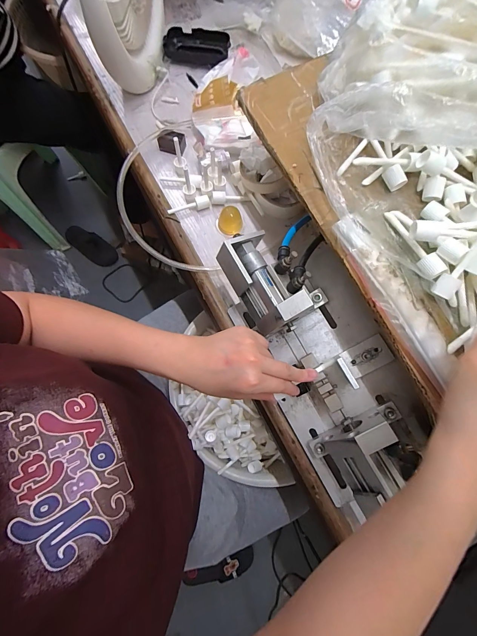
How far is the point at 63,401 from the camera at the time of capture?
0.25m

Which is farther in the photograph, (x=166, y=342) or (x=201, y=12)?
(x=201, y=12)

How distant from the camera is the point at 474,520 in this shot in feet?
0.62

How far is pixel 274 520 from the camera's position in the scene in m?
0.56

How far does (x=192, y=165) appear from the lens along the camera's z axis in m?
0.49

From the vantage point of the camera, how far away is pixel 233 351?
302 millimetres

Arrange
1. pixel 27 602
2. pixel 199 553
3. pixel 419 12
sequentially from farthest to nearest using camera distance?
pixel 199 553 → pixel 419 12 → pixel 27 602

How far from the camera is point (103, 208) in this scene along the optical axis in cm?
130.2

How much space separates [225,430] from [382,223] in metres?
0.38

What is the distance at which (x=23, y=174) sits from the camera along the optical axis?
129.3 cm

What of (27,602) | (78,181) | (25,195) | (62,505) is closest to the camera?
(27,602)

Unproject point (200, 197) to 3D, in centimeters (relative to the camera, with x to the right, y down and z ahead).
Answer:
(-5.8, -18.3, 46.1)

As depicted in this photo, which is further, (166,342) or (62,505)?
(166,342)

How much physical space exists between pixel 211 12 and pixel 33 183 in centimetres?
111.6

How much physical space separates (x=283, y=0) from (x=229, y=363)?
0.59 meters

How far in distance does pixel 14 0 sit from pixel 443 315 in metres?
1.20

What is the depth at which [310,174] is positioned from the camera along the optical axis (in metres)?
0.34

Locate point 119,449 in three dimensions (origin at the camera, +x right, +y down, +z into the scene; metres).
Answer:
(-0.107, 0.118, 0.271)

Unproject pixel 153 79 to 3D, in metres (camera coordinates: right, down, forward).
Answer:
(-0.141, -0.395, 0.500)

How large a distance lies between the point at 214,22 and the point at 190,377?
66.3 centimetres

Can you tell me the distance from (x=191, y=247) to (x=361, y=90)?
0.902 feet

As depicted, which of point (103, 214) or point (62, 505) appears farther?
point (103, 214)

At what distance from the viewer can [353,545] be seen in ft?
0.74
